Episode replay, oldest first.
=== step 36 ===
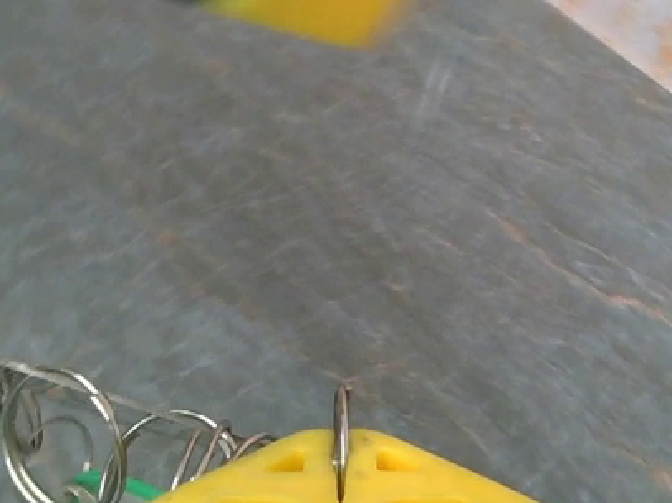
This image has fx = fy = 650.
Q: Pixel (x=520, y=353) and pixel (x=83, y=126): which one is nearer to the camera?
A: pixel (x=520, y=353)
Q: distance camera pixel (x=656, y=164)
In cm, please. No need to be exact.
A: 51 centimetres
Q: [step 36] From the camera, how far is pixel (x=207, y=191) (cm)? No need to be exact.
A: 37 centimetres
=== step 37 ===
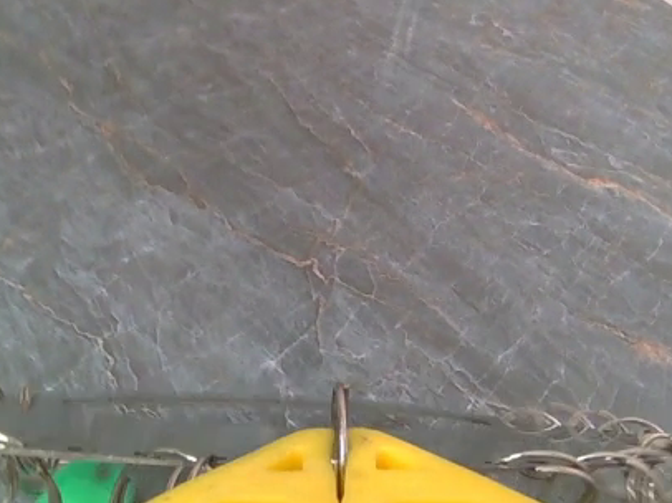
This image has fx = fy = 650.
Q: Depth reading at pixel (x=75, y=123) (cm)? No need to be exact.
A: 31 centimetres
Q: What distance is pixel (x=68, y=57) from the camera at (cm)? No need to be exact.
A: 35 centimetres
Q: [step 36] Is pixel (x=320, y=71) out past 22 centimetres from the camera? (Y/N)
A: Y
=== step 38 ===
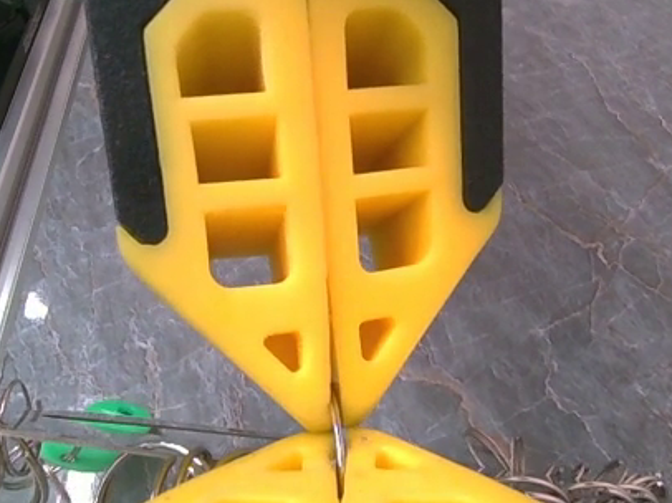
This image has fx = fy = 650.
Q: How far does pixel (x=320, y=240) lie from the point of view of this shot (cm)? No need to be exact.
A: 8 centimetres
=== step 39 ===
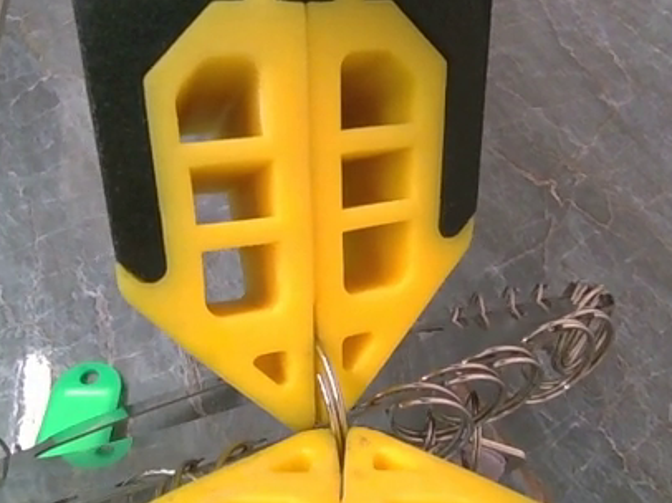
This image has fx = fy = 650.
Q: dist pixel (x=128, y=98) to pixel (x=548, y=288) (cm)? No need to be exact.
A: 21 centimetres
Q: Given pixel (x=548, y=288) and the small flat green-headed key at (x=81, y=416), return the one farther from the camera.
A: pixel (x=548, y=288)
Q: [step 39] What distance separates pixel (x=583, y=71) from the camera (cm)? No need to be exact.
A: 32 centimetres
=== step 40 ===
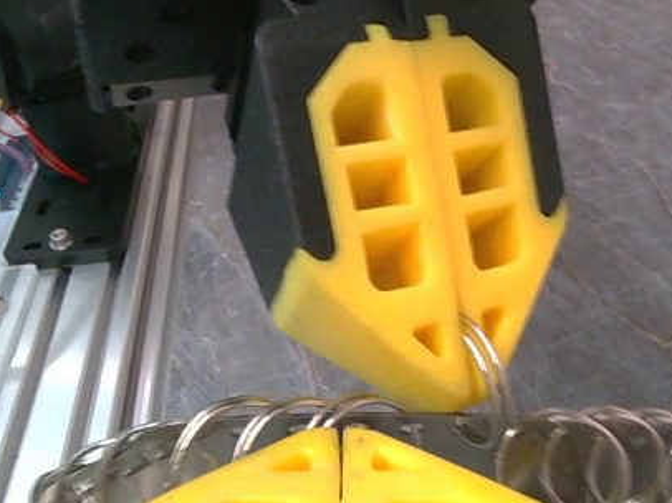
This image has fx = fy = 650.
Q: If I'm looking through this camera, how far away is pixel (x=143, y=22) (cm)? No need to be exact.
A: 11 centimetres
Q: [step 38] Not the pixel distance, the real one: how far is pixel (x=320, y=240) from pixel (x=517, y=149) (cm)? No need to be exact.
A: 25 centimetres
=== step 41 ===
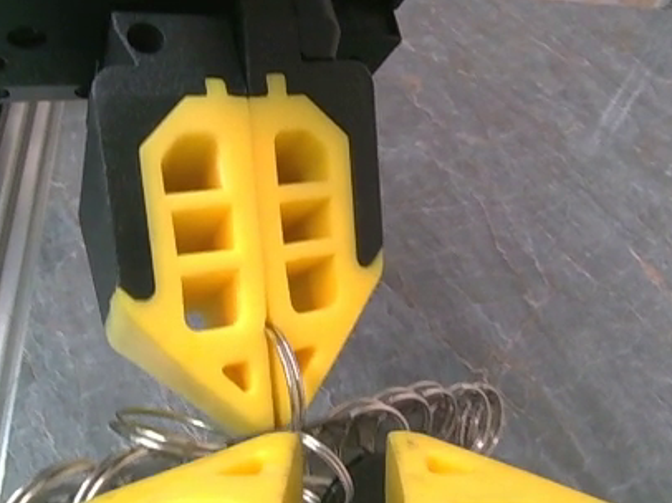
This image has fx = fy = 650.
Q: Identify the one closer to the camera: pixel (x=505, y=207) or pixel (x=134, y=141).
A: pixel (x=134, y=141)
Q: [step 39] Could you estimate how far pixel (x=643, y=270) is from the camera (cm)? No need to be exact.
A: 25 centimetres
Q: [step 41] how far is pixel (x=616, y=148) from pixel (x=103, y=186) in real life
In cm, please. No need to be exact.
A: 51 centimetres
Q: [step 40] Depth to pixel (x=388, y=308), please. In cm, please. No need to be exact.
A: 10 centimetres
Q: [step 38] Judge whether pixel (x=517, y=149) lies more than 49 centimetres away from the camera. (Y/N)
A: N
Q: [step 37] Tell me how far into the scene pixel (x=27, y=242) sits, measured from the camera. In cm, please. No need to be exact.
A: 26 centimetres
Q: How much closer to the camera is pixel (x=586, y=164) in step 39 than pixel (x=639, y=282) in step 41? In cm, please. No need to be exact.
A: 15 centimetres
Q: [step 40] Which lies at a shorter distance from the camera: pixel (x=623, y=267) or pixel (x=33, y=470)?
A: pixel (x=33, y=470)
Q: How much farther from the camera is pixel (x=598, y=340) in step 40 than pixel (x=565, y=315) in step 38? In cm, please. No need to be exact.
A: 6 centimetres
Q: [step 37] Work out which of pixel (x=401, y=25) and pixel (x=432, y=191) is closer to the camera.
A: pixel (x=432, y=191)
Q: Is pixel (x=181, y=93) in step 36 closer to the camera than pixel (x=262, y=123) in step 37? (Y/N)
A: N
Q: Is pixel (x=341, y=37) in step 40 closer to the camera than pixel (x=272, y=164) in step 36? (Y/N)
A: Y
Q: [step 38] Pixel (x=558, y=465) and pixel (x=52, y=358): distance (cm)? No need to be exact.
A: 19 centimetres
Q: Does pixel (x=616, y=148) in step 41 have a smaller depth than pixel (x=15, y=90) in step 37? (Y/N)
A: N
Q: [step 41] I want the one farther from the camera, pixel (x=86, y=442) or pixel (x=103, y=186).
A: pixel (x=86, y=442)
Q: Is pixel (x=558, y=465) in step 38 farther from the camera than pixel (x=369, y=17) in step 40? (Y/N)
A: Y
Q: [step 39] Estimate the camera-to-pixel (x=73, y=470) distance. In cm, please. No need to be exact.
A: 20 centimetres
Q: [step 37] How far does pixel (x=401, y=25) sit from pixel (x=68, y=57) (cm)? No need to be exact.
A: 22 centimetres
